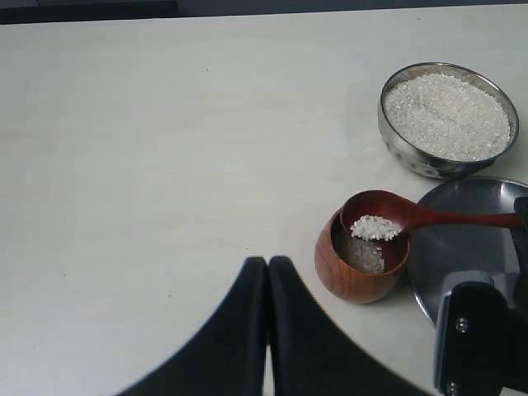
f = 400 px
[request] Is the tool tip closer to the wooden spoon seen at (x=429, y=218) or the wide flat steel plate seen at (x=470, y=256)?
[reply] The wooden spoon
[request] Find the distance between the brown wooden cup seen at (x=355, y=281) and the camera. No need to be exact. Don't use digits.
[reply] Thirteen inches
[request] What advance is still needed to bring the fingertips level with the steel bowl seen at (x=412, y=159)? No need to be exact. Don't use digits.
[reply] Eleven inches
[request] I need to center on the steel bowl seen at (x=412, y=159). Shift left or right?
[reply] Right
